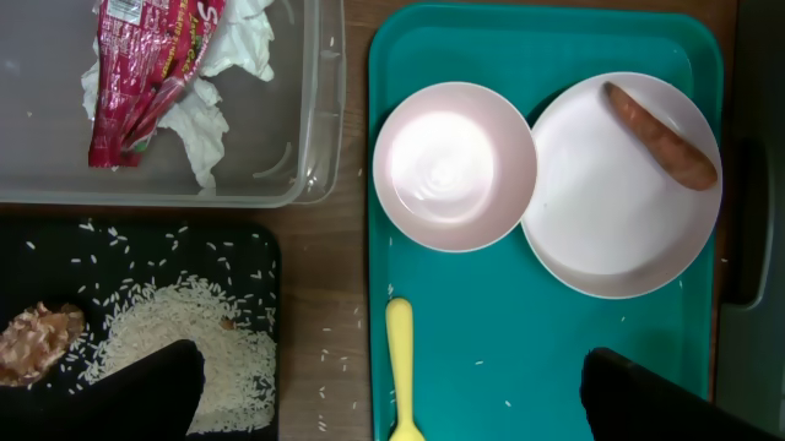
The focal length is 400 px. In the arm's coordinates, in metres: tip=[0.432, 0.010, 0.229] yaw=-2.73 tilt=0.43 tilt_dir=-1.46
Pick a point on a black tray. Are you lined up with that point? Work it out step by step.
Black tray: pixel (258, 246)
Where the gripper would land: (355, 248)
Gap right in the picture ≈ -0.076 m
Gap up in the picture ≈ 0.003 m
Picture right, in the arm's axes = (cos(yaw), sin(yaw)) = (cos(-2.73), sin(-2.73)) = (-0.916, -0.400)
Picture up, in the arm's axes = (-sin(yaw), cos(yaw)) = (0.400, -0.916)
Move = gap right * picture right + gap up * picture up = -0.076 * (-0.916, -0.400) + 0.003 * (0.400, -0.916) = (0.071, 0.028) m
Target = tip + move = (0.432, 0.010) + (0.071, 0.028) = (0.503, 0.038) m
Length of the move = sqrt(0.071^2 + 0.028^2) = 0.076 m
Lined up (within 0.02 m)? 0.076 >= 0.02, so no
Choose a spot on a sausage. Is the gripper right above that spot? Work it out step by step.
Sausage: pixel (664, 139)
Where the gripper would land: (355, 248)
Gap right in the picture ≈ 0.250 m
Gap up in the picture ≈ 0.092 m
Picture right, in the arm's axes = (cos(yaw), sin(yaw)) = (cos(-2.73), sin(-2.73)) = (-0.916, -0.400)
Picture up, in the arm's axes = (-sin(yaw), cos(yaw)) = (0.400, -0.916)
Move = gap right * picture right + gap up * picture up = 0.250 * (-0.916, -0.400) + 0.092 * (0.400, -0.916) = (-0.192, -0.184) m
Target = tip + move = (0.432, 0.010) + (-0.192, -0.184) = (0.240, -0.174) m
Length of the move = sqrt((-0.192)^2 + (-0.184)^2) = 0.266 m
Lined up (within 0.02 m)? 0.266 >= 0.02, so no
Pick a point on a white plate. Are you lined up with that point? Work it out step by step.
White plate: pixel (621, 208)
Where the gripper would land: (355, 248)
Gap right in the picture ≈ 0.231 m
Gap up in the picture ≈ 0.034 m
Picture right, in the arm's axes = (cos(yaw), sin(yaw)) = (cos(-2.73), sin(-2.73)) = (-0.916, -0.400)
Picture up, in the arm's axes = (-sin(yaw), cos(yaw)) = (0.400, -0.916)
Move = gap right * picture right + gap up * picture up = 0.231 * (-0.916, -0.400) + 0.034 * (0.400, -0.916) = (-0.198, -0.124) m
Target = tip + move = (0.432, 0.010) + (-0.198, -0.124) = (0.234, -0.114) m
Length of the move = sqrt((-0.198)^2 + (-0.124)^2) = 0.234 m
Lined up (within 0.02 m)? 0.234 >= 0.02, so no
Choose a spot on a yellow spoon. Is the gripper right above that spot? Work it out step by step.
Yellow spoon: pixel (400, 366)
Where the gripper would land: (355, 248)
Gap right in the picture ≈ 0.037 m
Gap up in the picture ≈ -0.096 m
Picture right, in the arm's axes = (cos(yaw), sin(yaw)) = (cos(-2.73), sin(-2.73)) = (-0.916, -0.400)
Picture up, in the arm's axes = (-sin(yaw), cos(yaw)) = (0.400, -0.916)
Move = gap right * picture right + gap up * picture up = 0.037 * (-0.916, -0.400) + (-0.096) * (0.400, -0.916) = (-0.072, 0.073) m
Target = tip + move = (0.432, 0.010) + (-0.072, 0.073) = (0.360, 0.083) m
Length of the move = sqrt((-0.072)^2 + 0.073^2) = 0.103 m
Lined up (within 0.02 m)? 0.103 >= 0.02, so no
